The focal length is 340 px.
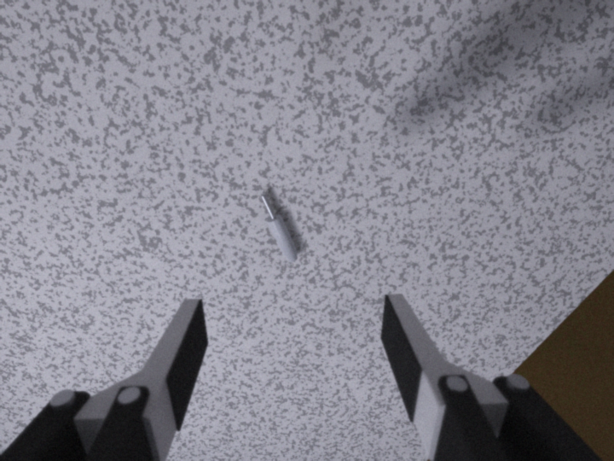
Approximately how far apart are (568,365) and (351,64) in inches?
77.32

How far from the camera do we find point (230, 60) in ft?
0.625

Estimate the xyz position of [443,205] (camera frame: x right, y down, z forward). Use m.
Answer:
(0.093, -0.017, 0.233)

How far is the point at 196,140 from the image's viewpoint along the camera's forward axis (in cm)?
20.8

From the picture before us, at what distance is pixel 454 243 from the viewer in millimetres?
245

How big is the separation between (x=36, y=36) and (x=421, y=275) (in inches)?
11.00

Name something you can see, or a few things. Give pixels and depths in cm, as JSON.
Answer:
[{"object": "plug", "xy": [280, 231], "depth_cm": 22.5}]

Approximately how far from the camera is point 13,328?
25.9 cm

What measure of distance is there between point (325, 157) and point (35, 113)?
0.565 ft

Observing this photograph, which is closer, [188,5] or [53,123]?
[188,5]

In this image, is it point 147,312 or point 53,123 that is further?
point 147,312

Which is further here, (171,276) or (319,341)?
(319,341)

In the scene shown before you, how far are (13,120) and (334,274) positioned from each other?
0.222 m

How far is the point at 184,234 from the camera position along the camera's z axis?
233 mm

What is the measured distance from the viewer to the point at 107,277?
0.802 feet

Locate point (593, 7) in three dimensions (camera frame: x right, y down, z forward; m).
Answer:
(0.158, -0.123, 0.187)

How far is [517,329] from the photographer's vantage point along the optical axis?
28.2cm

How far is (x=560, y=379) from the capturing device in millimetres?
1613
